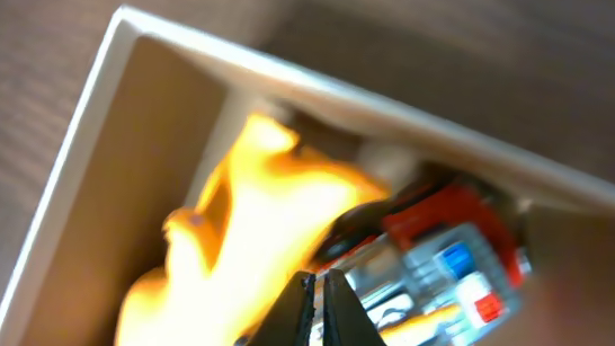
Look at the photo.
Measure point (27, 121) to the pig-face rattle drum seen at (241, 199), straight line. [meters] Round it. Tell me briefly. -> I can't tell, because I don't see any pig-face rattle drum.
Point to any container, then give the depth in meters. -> (140, 132), 0.16 m
